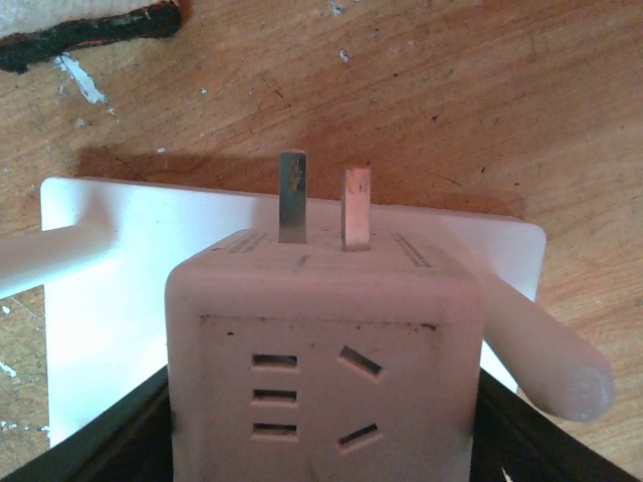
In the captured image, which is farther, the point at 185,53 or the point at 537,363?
the point at 185,53

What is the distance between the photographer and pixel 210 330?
6.4 cm

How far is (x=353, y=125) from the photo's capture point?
0.128 m

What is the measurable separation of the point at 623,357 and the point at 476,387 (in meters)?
0.103

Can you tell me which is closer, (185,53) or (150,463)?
(150,463)

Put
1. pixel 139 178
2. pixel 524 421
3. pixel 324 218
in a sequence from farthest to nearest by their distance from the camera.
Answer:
pixel 139 178
pixel 324 218
pixel 524 421

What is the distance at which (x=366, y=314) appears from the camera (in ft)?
0.205

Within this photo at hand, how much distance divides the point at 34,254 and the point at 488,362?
5.19 inches

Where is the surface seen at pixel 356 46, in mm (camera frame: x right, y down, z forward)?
(12, -61, 124)

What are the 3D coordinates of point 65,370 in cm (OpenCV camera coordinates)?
(-8.9, 4.6, 13.7)

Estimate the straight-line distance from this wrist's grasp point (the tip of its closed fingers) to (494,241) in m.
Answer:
0.063

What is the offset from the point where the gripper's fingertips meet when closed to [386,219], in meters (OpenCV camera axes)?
(0.019, -0.039, 0.021)

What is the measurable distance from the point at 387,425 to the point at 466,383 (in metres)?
0.015

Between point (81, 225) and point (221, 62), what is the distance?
0.069 meters

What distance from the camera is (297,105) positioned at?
0.422ft

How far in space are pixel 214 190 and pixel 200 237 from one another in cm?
1.6

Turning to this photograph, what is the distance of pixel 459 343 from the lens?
0.063 meters

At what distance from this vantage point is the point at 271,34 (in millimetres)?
126

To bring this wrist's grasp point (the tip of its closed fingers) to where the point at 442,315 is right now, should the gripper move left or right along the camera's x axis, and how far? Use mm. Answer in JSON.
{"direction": "right", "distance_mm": 19}

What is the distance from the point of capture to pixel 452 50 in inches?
4.78

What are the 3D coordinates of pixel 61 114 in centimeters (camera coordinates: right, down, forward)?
(-9.1, -4.4, 13.7)

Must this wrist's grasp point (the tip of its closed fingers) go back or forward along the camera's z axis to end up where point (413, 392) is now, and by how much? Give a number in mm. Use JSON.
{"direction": "back", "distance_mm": 31}

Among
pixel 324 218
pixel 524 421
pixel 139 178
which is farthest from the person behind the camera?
pixel 139 178

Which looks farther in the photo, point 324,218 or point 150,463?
point 324,218

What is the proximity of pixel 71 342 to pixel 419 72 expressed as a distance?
0.487 feet

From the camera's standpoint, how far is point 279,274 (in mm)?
64

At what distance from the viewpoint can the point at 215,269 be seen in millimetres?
66
